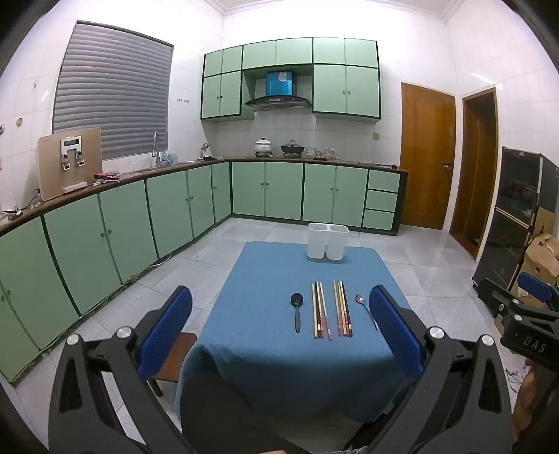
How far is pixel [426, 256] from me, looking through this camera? 1.85 m.
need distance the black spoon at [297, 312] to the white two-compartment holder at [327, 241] 0.33 m.
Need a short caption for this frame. Robot gripper over a kitchen table
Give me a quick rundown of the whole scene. A wide-angle view of a tiled kitchen with cabinets along two sides, a cooker hood on the back wall and wooden doors to the right. In the middle is a table with a blue cover, holding a white holder, a few spoons and several thin stick-like items. Dark gripper parts with blue pads show in the foreground, and part of a person is at the right edge.
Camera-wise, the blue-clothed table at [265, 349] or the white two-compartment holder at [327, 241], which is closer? The blue-clothed table.
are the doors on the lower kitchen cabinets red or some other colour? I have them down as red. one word Green
